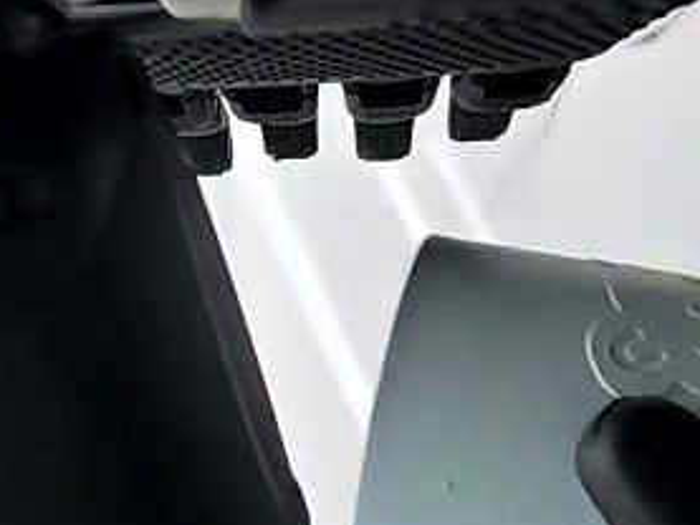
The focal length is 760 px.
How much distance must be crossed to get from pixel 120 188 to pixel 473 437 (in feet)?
0.291

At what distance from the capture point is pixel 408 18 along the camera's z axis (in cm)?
7.0

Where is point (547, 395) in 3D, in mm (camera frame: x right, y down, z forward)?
(33, 22, 127)

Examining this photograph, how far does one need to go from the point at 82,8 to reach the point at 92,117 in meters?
0.011

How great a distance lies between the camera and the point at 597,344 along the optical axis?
0.425ft

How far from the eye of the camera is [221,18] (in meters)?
0.068

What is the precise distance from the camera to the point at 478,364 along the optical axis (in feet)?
0.431

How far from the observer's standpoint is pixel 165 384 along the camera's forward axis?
2.32 inches

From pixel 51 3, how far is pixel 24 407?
3.0 cm

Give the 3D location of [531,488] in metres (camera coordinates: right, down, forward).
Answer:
(0.030, 0.037, 0.125)

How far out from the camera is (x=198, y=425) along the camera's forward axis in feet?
0.201

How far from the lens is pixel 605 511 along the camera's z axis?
113mm

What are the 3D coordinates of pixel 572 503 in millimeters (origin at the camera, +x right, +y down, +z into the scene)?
(35, 39, 122)

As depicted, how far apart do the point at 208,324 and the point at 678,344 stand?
9.0 centimetres

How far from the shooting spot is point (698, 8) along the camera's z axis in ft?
3.038

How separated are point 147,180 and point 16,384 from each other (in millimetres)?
18

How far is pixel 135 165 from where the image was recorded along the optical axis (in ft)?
0.190
